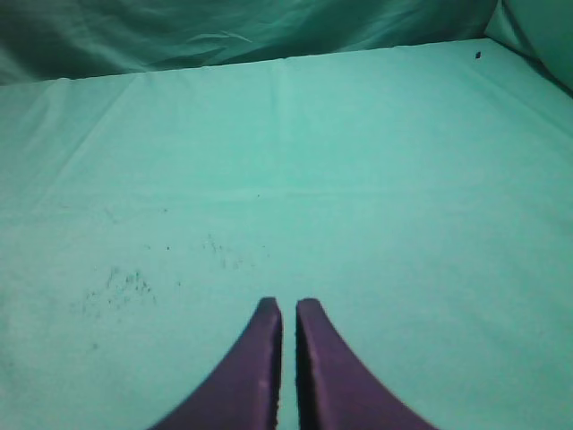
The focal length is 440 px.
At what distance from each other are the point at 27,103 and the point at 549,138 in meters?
0.68

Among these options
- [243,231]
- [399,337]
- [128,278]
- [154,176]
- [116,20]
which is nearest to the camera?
[399,337]

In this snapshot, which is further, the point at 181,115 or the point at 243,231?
the point at 181,115

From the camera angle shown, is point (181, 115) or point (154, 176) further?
point (181, 115)

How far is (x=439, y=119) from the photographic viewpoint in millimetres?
466

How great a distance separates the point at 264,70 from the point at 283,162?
0.837ft

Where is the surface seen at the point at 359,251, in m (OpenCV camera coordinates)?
(0.053, 0.039, 0.329)

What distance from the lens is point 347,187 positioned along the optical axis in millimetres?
393

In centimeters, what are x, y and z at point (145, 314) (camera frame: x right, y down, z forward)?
(-9.9, 8.0, 30.5)

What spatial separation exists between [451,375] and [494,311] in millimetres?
55

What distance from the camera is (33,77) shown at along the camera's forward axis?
0.76m

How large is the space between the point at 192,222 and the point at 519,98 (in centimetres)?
36.8

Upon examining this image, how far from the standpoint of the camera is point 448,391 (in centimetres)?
23.7

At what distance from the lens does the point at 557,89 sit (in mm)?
482

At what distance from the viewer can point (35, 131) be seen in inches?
22.66

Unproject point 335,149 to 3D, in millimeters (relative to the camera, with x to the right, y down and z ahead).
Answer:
(48, -51, 448)

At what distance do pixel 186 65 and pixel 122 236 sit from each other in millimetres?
435

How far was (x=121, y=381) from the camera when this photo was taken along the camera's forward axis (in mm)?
267

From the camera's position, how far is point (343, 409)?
2.68 inches

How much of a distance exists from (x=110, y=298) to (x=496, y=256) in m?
0.28

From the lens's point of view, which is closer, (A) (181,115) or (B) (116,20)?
(A) (181,115)

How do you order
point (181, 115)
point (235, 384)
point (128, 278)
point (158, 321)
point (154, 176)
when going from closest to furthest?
point (235, 384)
point (158, 321)
point (128, 278)
point (154, 176)
point (181, 115)

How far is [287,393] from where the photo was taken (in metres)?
0.25
